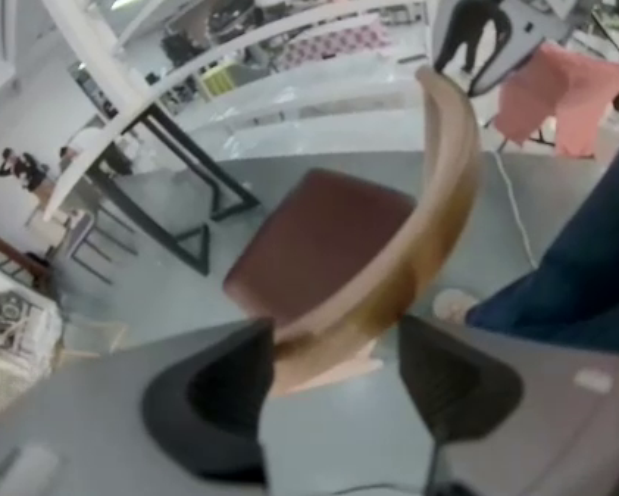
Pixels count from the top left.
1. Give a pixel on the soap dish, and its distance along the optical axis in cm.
No soap dish in view, so I can't say.
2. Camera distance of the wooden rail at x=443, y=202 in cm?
9.2 centimeters
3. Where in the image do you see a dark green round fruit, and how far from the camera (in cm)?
The camera can't see the dark green round fruit from here.
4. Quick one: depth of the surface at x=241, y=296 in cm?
46.1 centimeters
